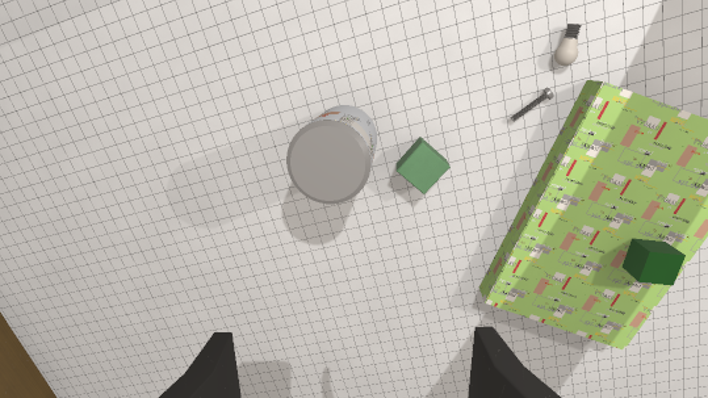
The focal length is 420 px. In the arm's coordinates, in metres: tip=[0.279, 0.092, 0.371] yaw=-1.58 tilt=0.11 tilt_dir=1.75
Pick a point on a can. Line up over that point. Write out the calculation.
Can: at (332, 155)
Spot straight below the gripper: (385, 142)
Offset right in the picture ≈ -0.036 m
Offset up in the picture ≈ 0.012 m, after correcting for the viewing angle (in raw pixels, the point is below the landing spot)
Picture right, in the arm's axes = (cos(yaw), sin(yaw)) = (cos(-1.58), sin(-1.58)) = (-0.009, -1.000)
Picture up, in the arm's axes = (-sin(yaw), cos(yaw)) = (1.000, -0.009)
Move = offset right × picture right + offset up × picture up = -0.036 × (-0.009, -1.000) + 0.012 × (1.000, -0.009) = (0.012, 0.036) m
New position = tip + move = (0.279, 0.092) + (0.012, 0.036) = (0.291, 0.128) m
Length of the move = √(0.012² + 0.036²) = 0.038 m
Already lined up (within 0.02 m)? 0.038 ≥ 0.02, so no
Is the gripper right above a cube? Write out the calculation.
Cube: at (422, 166)
Spot straight below the gripper: (385, 142)
Offset right in the picture ≈ 0.037 m
Offset up in the picture ≈ -0.016 m
Picture right, in the arm's axes = (cos(yaw), sin(yaw)) = (cos(-1.58), sin(-1.58)) = (-0.009, -1.000)
Picture up, in the arm's axes = (-sin(yaw), cos(yaw)) = (1.000, -0.009)
Move = offset right × picture right + offset up × picture up = 0.037 × (-0.009, -1.000) + (-0.016) × (1.000, -0.009) = (-0.016, -0.037) m
New position = tip + move = (0.279, 0.092) + (-0.016, -0.037) = (0.263, 0.055) m
Length of the move = √((-0.016)² + (-0.037)²) = 0.040 m
Lined up (within 0.02 m)? 0.040 ≥ 0.02, so no
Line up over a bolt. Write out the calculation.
Bolt: at (533, 104)
Spot straight below the gripper: (385, 142)
Offset right in the picture ≈ 0.141 m
Offset up in the picture ≈ 0.037 m
Picture right, in the arm's axes = (cos(yaw), sin(yaw)) = (cos(-1.58), sin(-1.58)) = (-0.009, -1.000)
Picture up, in the arm's axes = (-sin(yaw), cos(yaw)) = (1.000, -0.009)
Move = offset right × picture right + offset up × picture up = 0.141 × (-0.009, -1.000) + 0.037 × (1.000, -0.009) = (0.036, -0.141) m
New position = tip + move = (0.279, 0.092) + (0.036, -0.141) = (0.315, -0.049) m
Length of the move = √(0.036² + (-0.141)²) = 0.146 m
Already lined up (within 0.02 m)? 0.146 ≥ 0.02, so no
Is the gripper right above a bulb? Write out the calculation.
Bulb: at (568, 46)
Spot straight below the gripper: (385, 142)
Offset right in the picture ≈ 0.160 m
Offset up in the picture ≈ 0.087 m
Picture right, in the arm's axes = (cos(yaw), sin(yaw)) = (cos(-1.58), sin(-1.58)) = (-0.009, -1.000)
Picture up, in the arm's axes = (-sin(yaw), cos(yaw)) = (1.000, -0.009)
Move = offset right × picture right + offset up × picture up = 0.160 × (-0.009, -1.000) + 0.087 × (1.000, -0.009) = (0.086, -0.161) m
New position = tip + move = (0.279, 0.092) + (0.086, -0.161) = (0.365, -0.069) m
Length of the move = √(0.086² + (-0.161)²) = 0.183 m
Lined up (within 0.02 m)? 0.183 ≥ 0.02, so no
